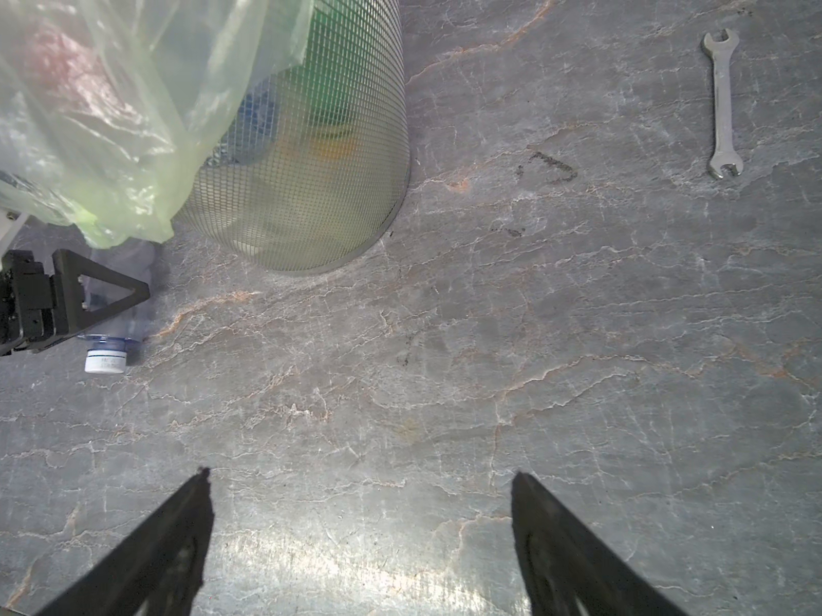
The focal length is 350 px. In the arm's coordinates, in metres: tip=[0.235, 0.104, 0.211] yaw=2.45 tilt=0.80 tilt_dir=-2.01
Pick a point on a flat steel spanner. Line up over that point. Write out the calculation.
Flat steel spanner: at (721, 101)
Where the gripper would land: (420, 440)
Gap right in the picture ≈ 0.264 m
Gap up in the picture ≈ 0.251 m
Picture right, in the arm's axes = (cos(yaw), sin(yaw)) = (cos(2.45), sin(2.45)) = (-0.770, 0.638)
Picture up, in the arm's axes = (-sin(yaw), cos(yaw)) = (-0.638, -0.770)
Move = gap right × picture right + gap up × picture up = 0.264 × (-0.770, 0.638) + 0.251 × (-0.638, -0.770) = (-0.363, -0.025) m
Target = tip + move = (0.235, 0.104) + (-0.363, -0.025) = (-0.128, 0.079) m
Length of the move = √((-0.363)² + (-0.025)²) = 0.364 m
Lined up already (within 0.02 m)? 0.364 ≥ 0.02, so no
